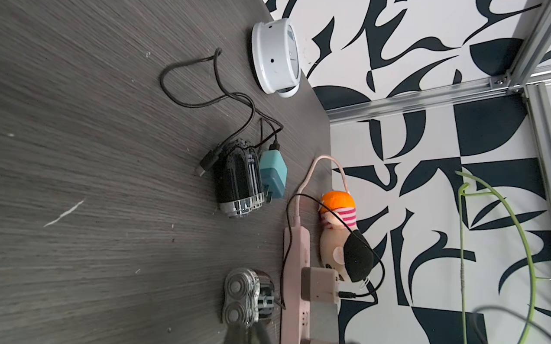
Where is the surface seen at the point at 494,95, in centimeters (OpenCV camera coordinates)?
(50.9, -16.9, 75.8)

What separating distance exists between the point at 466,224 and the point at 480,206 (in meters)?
0.049

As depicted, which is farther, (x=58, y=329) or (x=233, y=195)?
(x=233, y=195)

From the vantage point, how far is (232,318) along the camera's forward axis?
0.853 ft

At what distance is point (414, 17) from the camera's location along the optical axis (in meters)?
0.575

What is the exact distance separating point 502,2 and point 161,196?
0.650 metres

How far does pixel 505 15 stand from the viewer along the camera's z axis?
582 mm

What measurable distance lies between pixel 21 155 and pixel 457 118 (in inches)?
34.33

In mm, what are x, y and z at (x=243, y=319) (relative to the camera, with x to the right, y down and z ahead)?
(-30, 124, 258)

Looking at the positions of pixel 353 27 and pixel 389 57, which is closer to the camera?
pixel 353 27

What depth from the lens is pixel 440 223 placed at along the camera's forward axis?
0.737 metres

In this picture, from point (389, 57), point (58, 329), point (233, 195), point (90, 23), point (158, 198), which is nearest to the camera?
point (58, 329)

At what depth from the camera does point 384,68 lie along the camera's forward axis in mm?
712

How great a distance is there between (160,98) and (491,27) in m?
0.659

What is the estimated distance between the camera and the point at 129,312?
0.175 meters

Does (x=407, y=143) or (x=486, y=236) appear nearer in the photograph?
(x=486, y=236)

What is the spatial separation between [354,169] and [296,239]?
46.5cm

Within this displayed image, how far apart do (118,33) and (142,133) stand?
65 mm

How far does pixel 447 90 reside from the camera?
787mm

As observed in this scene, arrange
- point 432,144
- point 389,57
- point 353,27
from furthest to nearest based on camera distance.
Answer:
point 432,144
point 389,57
point 353,27

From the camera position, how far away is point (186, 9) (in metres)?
0.265

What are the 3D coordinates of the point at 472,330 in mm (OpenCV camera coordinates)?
(410, 316, 664)

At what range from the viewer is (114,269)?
0.552 feet
